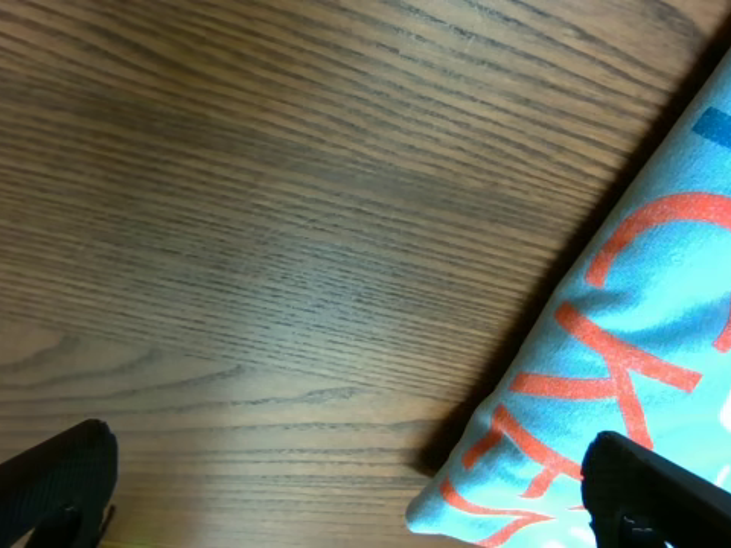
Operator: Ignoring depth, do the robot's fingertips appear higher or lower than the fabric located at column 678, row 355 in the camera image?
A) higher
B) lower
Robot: B
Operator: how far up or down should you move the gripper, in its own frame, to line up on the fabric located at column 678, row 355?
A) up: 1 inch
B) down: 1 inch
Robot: B
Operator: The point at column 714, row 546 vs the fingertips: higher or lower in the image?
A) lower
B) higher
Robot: A
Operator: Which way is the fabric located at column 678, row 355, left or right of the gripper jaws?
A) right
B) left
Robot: A
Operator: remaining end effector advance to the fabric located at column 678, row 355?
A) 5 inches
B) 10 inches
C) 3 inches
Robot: C
